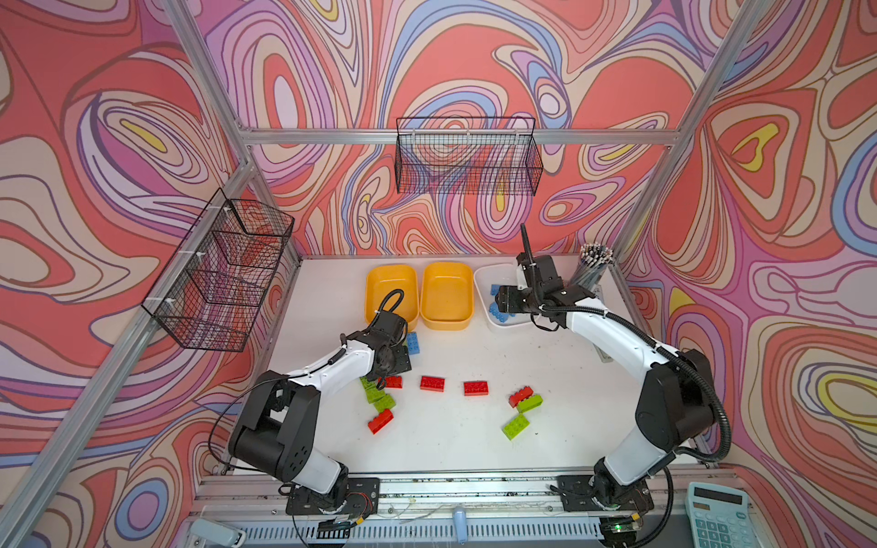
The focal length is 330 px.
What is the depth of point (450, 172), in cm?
104.3
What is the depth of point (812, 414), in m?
0.605
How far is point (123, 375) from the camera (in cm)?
55.7
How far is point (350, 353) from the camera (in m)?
0.597
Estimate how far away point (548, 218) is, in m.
1.180
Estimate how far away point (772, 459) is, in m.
0.682
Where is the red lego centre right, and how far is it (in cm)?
(471, 388), 90.1 cm
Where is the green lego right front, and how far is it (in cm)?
(515, 427), 83.4 cm
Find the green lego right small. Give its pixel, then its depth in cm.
(533, 402), 86.7 cm
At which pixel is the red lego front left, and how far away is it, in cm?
(379, 423), 82.4 cm
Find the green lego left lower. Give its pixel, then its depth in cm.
(387, 403), 86.9 cm
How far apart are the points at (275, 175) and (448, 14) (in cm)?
65.0
